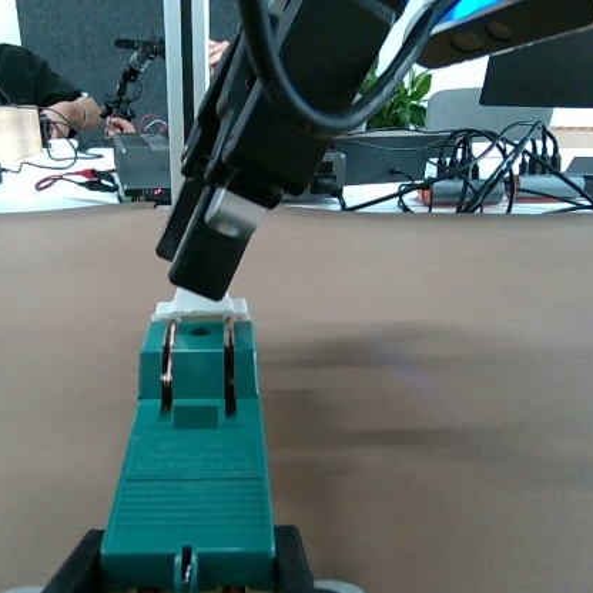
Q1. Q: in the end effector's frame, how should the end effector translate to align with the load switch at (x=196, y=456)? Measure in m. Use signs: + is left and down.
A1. (-0.001, -0.031)

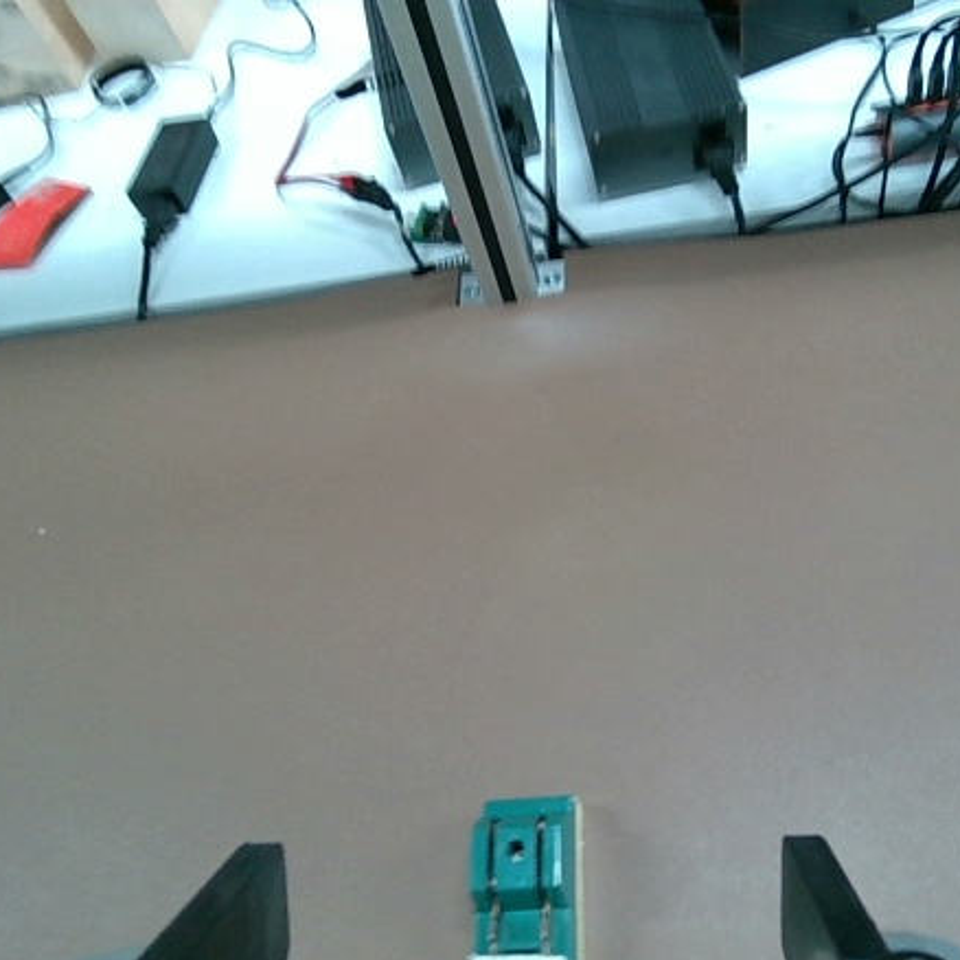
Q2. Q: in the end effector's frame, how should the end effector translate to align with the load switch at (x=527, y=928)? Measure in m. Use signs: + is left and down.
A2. (+0.018, +0.123)

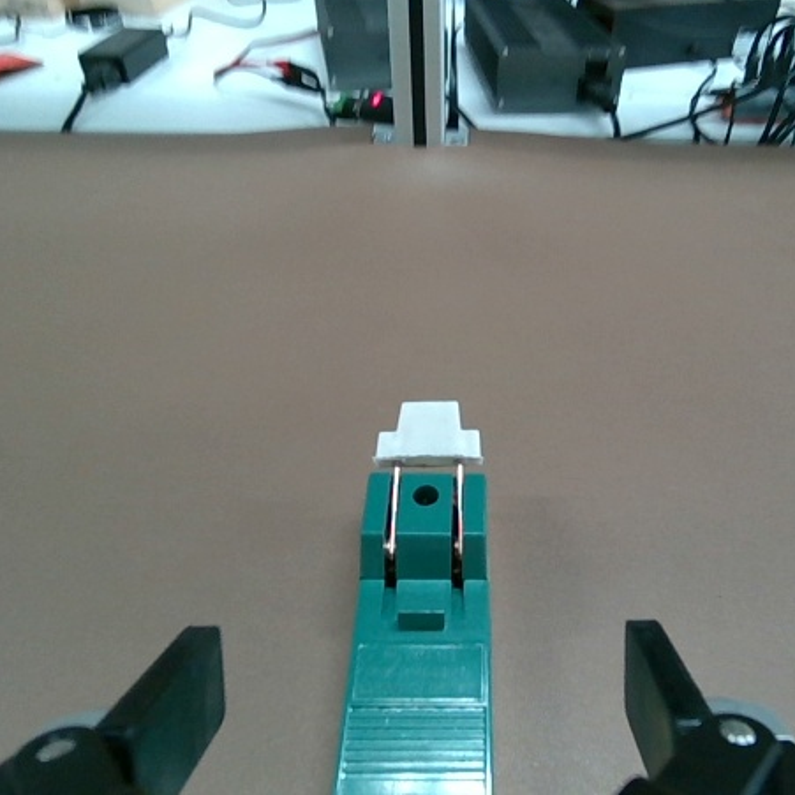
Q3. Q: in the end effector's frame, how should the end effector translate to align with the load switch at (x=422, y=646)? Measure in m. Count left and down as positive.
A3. (+0.004, +0.021)

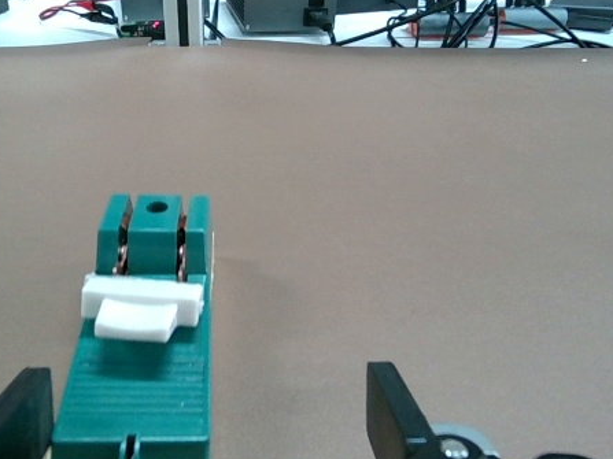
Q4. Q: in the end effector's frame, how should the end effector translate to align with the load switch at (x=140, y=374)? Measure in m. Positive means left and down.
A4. (+0.022, -0.003)

